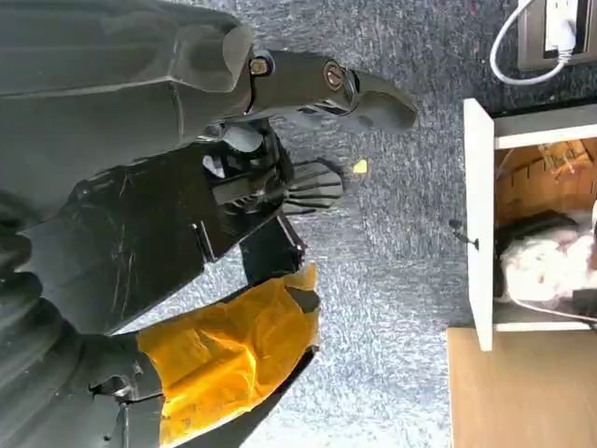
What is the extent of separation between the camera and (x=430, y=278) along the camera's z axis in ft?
3.24

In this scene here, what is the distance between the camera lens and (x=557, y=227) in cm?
78.1

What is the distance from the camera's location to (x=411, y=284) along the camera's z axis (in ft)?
3.30

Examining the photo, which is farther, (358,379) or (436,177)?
(358,379)

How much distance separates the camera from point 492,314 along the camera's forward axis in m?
0.79

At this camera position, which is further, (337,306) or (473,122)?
(337,306)

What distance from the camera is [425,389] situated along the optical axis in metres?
1.16

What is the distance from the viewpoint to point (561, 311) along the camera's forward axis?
814 mm

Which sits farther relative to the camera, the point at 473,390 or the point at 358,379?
the point at 358,379

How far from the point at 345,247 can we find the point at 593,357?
24.31 inches

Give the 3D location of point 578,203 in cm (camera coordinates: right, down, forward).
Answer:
(55.9, -4.2, 77.3)

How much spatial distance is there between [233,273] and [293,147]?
1.202 feet

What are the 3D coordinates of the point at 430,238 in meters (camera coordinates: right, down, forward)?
(0.312, 0.034, 0.935)

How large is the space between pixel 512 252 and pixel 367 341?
48.9cm

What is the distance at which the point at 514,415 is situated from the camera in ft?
2.70

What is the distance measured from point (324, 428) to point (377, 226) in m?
0.81

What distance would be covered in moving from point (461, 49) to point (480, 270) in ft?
1.41

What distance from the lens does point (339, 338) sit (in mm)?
1144

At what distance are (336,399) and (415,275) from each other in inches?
21.33

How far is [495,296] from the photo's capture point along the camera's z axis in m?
0.84

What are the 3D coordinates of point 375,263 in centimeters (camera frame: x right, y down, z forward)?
(19.4, 10.0, 100.2)
